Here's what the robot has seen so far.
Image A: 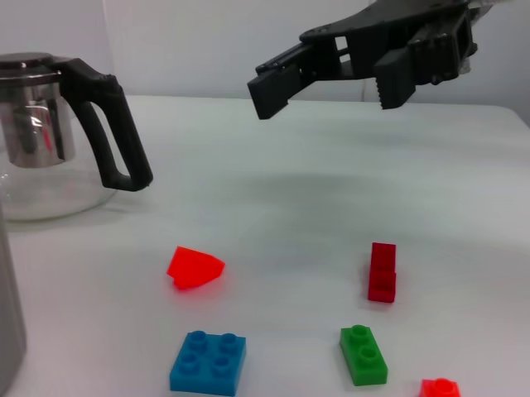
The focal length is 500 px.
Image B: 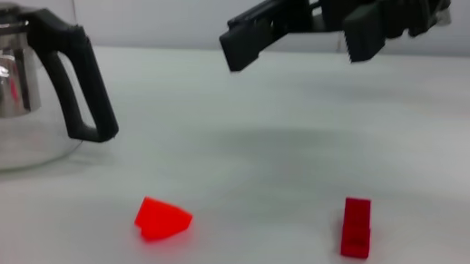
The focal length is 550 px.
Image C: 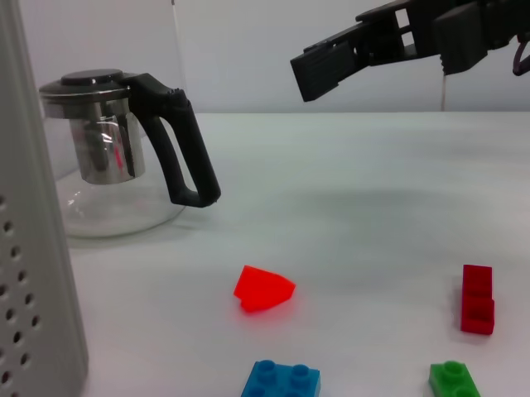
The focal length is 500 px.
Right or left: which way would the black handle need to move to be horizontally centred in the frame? right
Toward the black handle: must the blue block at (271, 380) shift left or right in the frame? left
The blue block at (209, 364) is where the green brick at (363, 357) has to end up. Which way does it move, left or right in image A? left
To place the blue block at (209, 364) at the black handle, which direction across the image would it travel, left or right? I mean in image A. left
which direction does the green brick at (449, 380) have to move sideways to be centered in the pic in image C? left
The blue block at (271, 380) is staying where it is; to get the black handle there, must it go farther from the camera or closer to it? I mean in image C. closer
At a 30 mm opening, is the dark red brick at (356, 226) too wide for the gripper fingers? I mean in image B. nope
